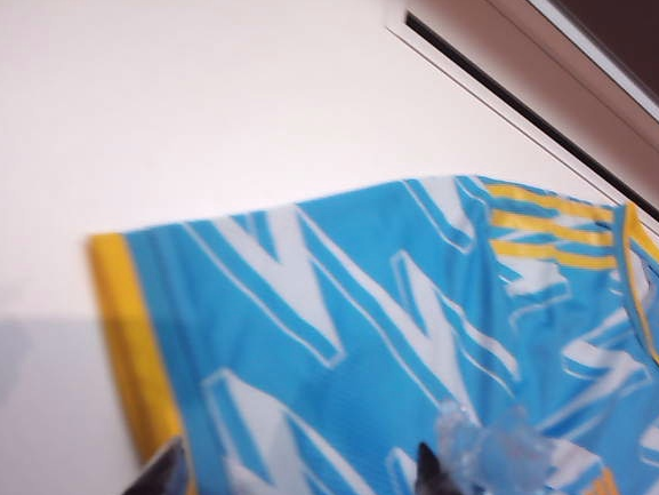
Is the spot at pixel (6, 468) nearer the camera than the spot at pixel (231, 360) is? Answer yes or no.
yes
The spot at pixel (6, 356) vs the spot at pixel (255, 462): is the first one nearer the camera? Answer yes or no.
yes
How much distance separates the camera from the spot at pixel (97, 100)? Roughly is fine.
approx. 8 inches
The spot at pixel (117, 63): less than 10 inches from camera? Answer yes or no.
yes
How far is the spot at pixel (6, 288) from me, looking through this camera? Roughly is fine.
approx. 7 inches
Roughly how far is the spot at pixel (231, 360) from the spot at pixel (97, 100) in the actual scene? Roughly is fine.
approx. 5 inches
